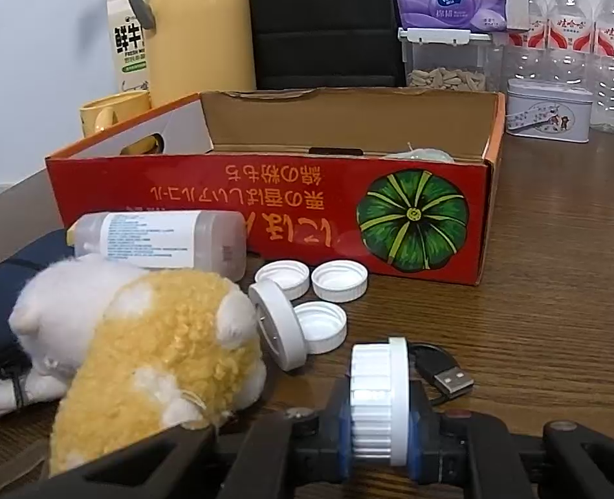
How much farther away does the spot at (471, 112) sit than the spot at (228, 246)?
A. 10.7 in B. 4.3 in C. 6.8 in
=> C
How much farther away does the spot at (613, 193) sit than the red cardboard box @ (274, 206)?
A. 3.4 in B. 2.1 in
=> A
How much farther away does the spot at (477, 248) sit than the spot at (510, 460)?
A. 3.5 in B. 1.0 in C. 6.7 in D. 1.9 in
=> C
How much farther away does the spot at (59, 120) sit than the spot at (60, 244)?
A. 52.0 in B. 15.9 in C. 94.1 in D. 28.7 in
=> D
how far the spot at (613, 193) from the red cardboard box @ (274, 206)
A. 11.9 in B. 24.5 in
=> A
Distance, the spot at (228, 246) to the spot at (477, 248)?
A. 8.9 in B. 5.1 in C. 15.5 in
=> B
Say how far the spot at (60, 244) is from the spot at (59, 120).
A. 74.7 in B. 16.9 in C. 35.6 in
=> C
